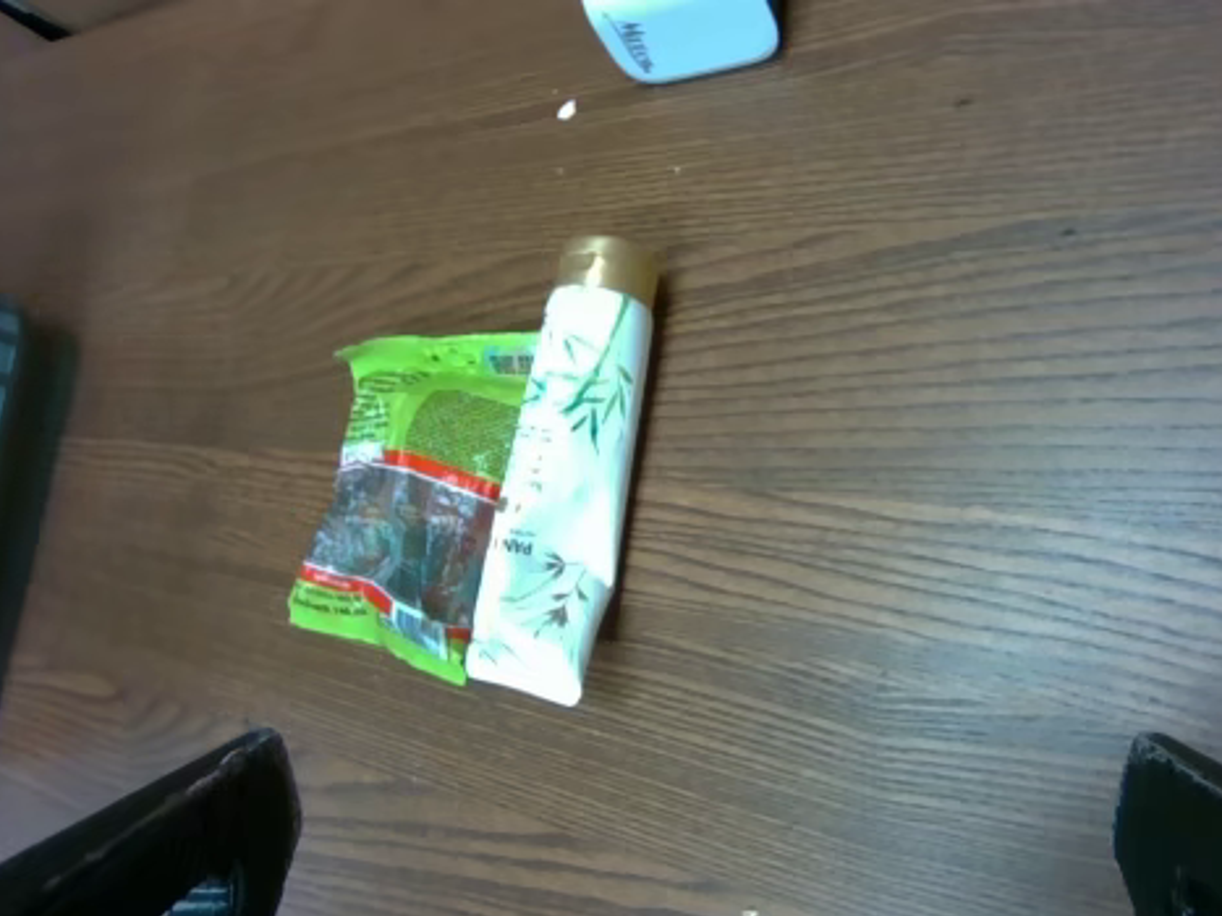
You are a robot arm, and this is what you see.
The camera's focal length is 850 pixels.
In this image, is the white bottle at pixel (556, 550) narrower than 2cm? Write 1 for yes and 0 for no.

0

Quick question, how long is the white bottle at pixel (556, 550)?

20.4cm

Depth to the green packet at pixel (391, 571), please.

42.0cm

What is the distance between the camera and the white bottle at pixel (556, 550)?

36.9cm

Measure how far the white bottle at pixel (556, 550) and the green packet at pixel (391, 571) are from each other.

10.5cm

